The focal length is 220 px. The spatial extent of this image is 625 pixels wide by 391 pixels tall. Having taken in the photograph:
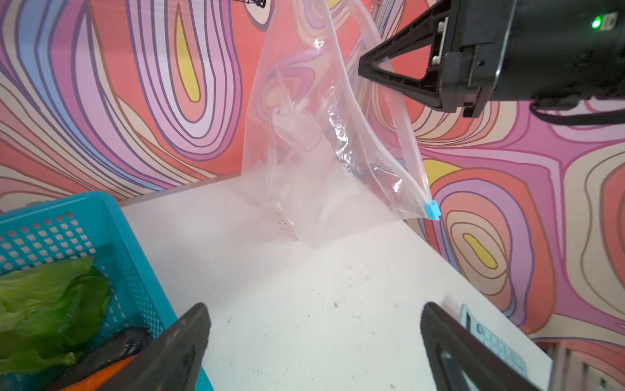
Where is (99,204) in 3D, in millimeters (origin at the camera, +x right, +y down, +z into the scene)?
(-324, 18, 329)

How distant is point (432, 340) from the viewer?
3.42 inches

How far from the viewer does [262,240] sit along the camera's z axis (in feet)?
1.525

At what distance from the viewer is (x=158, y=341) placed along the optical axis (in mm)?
70

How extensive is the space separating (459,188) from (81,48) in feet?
2.483

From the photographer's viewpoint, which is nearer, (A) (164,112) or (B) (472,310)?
(A) (164,112)

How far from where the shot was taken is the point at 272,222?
0.503m

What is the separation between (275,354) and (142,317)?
0.200m

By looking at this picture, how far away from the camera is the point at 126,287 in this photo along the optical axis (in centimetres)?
33.8

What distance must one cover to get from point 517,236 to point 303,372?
1.660ft

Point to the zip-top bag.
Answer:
(305, 136)

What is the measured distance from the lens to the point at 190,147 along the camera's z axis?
0.503 m

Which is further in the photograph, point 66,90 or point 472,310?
point 472,310

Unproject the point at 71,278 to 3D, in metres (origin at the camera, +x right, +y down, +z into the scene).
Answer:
(-0.287, 0.096, 0.257)

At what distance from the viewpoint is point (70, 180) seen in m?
0.398

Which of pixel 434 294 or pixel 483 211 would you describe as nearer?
pixel 434 294

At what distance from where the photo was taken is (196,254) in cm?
40.9

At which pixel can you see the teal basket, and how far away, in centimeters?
[67,217], 31.4 centimeters

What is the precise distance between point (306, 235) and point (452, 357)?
16.61 inches

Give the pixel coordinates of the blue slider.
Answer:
[432, 209]
